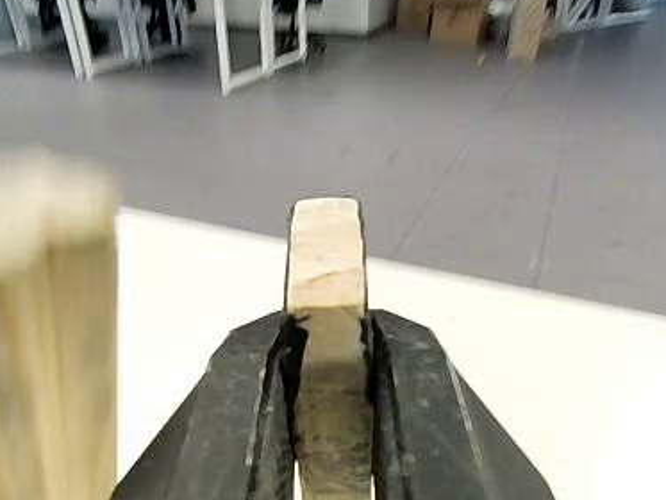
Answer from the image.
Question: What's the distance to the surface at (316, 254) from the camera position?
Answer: Around 9.6 centimeters.

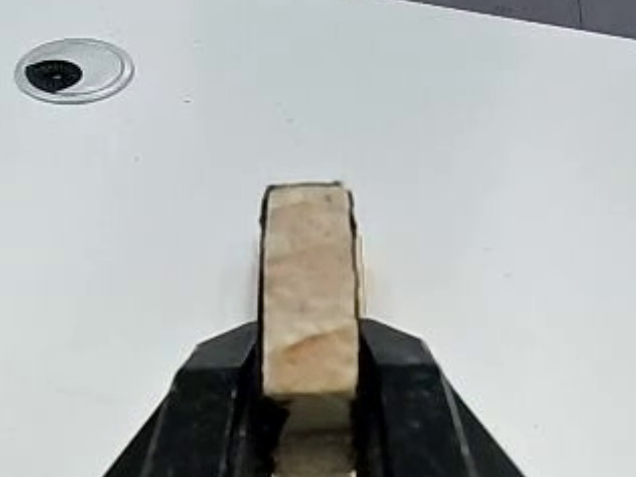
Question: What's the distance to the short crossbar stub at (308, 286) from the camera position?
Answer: Around 7.9 centimeters.

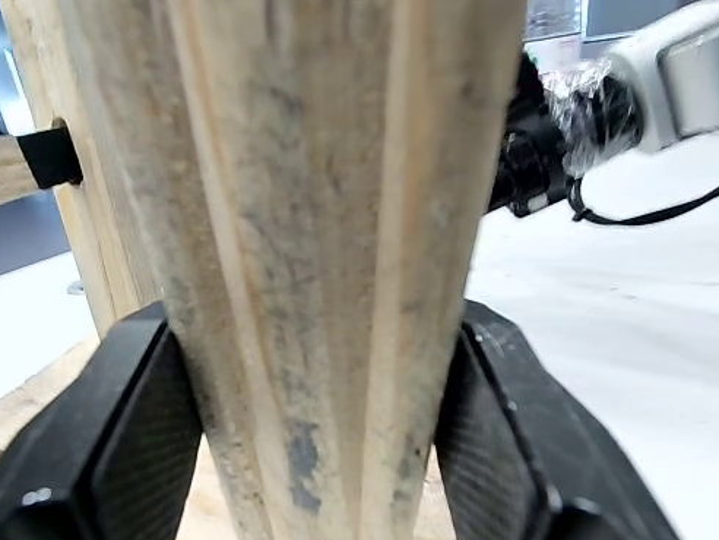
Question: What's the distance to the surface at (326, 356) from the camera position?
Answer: Around 6.6 centimeters.

